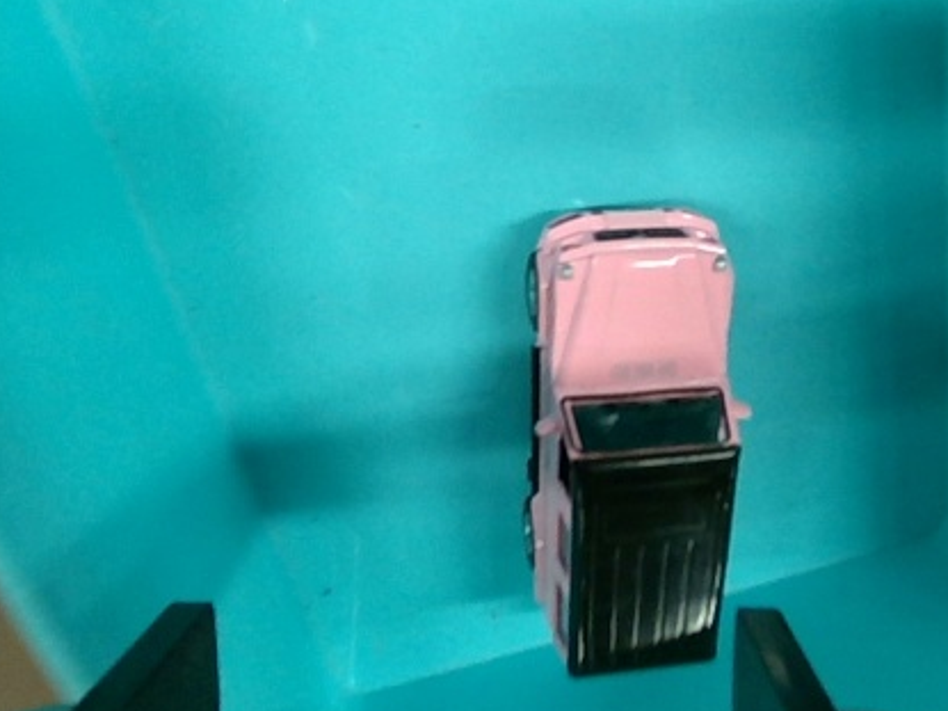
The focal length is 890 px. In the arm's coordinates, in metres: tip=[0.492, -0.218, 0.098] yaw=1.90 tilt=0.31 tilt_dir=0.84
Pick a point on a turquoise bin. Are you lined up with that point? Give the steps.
Turquoise bin: pixel (220, 97)
Going straight down, the gripper lands at: (446, 380)
Offset right in the image ≈ -0.052 m
Offset up in the image ≈ 0.083 m
Image right, in the arm's axes = (cos(yaw), sin(yaw)) = (cos(1.90), sin(1.90)) = (-0.323, 0.946)
Image up, in the arm's axes = (-sin(yaw), cos(yaw)) = (-0.946, -0.323)
Move = offset right × image right + offset up × image up = -0.052 × (-0.323, 0.946) + 0.083 × (-0.946, -0.323) = (-0.062, -0.076) m
Goal = tip + move = (0.492, -0.218) + (-0.062, -0.076) = (0.430, -0.294) m
Distance to move = √((-0.062)² + (-0.076)²) = 0.098 m
Lined up (within 0.02 m)? 0.098 ≥ 0.02, so no
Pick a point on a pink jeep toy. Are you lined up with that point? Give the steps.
Pink jeep toy: pixel (633, 442)
Going straight down, the gripper lands at: (446, 380)
Offset right in the image ≈ 0.043 m
Offset up in the image ≈ 0.000 m
Image right, in the arm's axes = (cos(yaw), sin(yaw)) = (cos(1.90), sin(1.90)) = (-0.323, 0.946)
Image up, in the arm's axes = (-sin(yaw), cos(yaw)) = (-0.946, -0.323)
Move = offset right × image right + offset up × image up = 0.043 × (-0.323, 0.946) + 0.000 × (-0.946, -0.323) = (-0.014, 0.041) m
Goal = tip + move = (0.492, -0.218) + (-0.014, 0.041) = (0.478, -0.177) m
Distance to move = √((-0.014)² + 0.041²) = 0.043 m
Lined up (within 0.02 m)? 0.043 ≥ 0.02, so no
